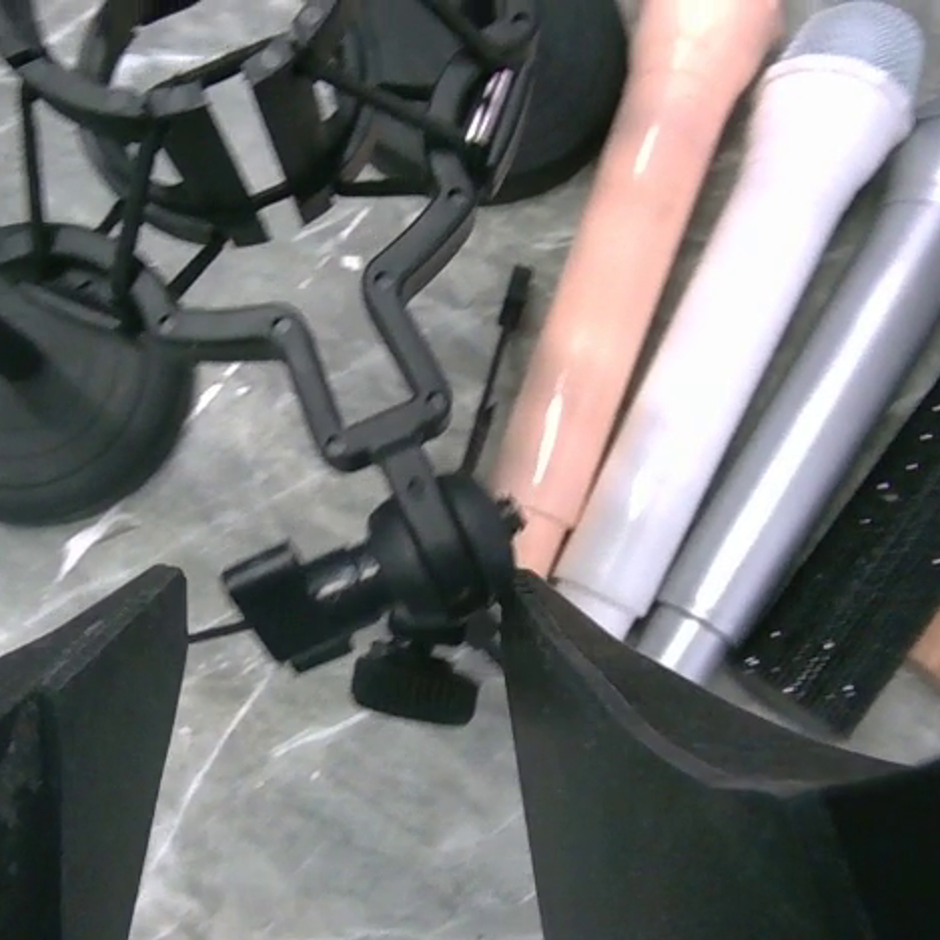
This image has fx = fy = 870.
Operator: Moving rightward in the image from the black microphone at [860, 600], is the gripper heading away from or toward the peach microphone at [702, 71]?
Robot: Away from
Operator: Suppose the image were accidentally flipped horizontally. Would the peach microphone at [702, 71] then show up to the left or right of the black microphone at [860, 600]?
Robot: Right
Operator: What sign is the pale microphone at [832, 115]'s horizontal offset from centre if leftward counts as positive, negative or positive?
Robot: Negative
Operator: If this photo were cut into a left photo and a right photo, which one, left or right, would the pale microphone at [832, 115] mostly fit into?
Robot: Right
